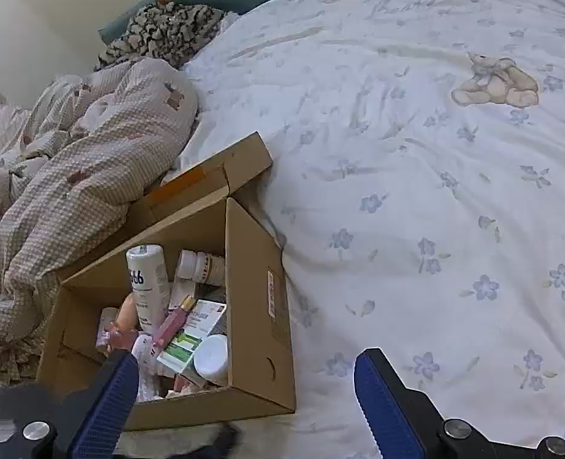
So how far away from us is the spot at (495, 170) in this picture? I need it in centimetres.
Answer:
31.4
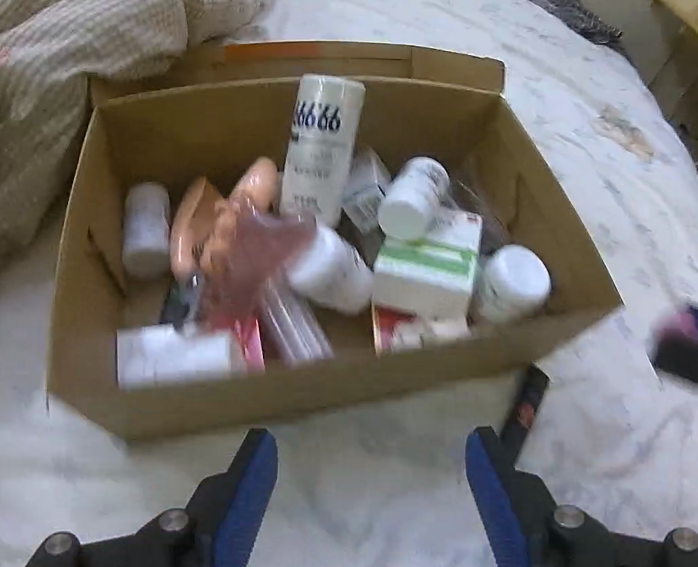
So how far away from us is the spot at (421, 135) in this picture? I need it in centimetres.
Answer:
30.0
